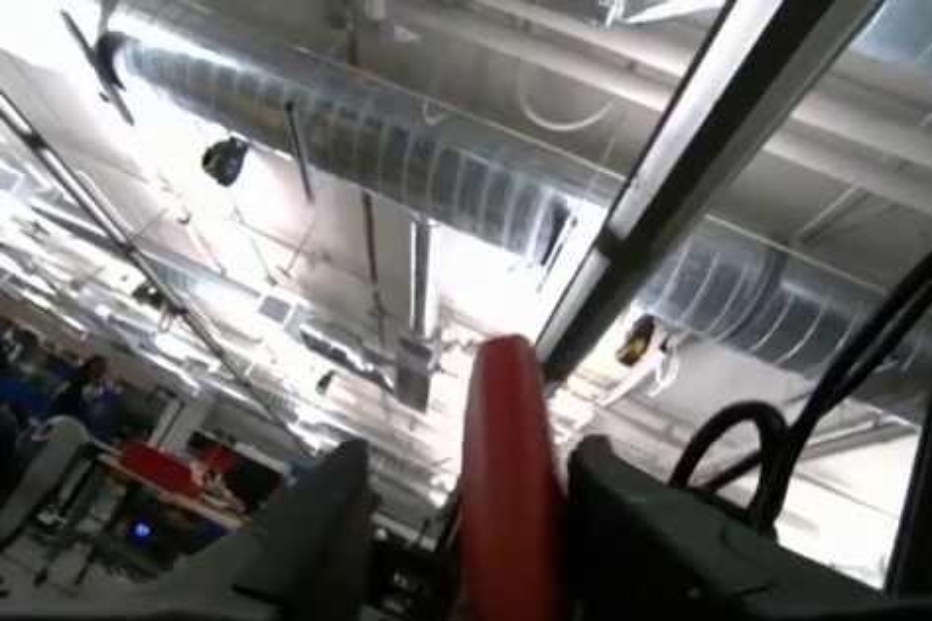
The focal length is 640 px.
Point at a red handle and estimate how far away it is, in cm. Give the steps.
Position in the image: (509, 501)
Opposite edges: (461, 525), (561, 521)
Size in the image = sqrt((561 - 461)^2 + (525 - 521)^2) = 100 px
True size ≈ 1.5 cm
Distance from the camera = focal length * true size / size in the image = 640 * 1.5 / 100 = 9.6 cm
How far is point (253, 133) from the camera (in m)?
2.941
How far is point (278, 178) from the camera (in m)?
3.837
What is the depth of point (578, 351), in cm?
254.6
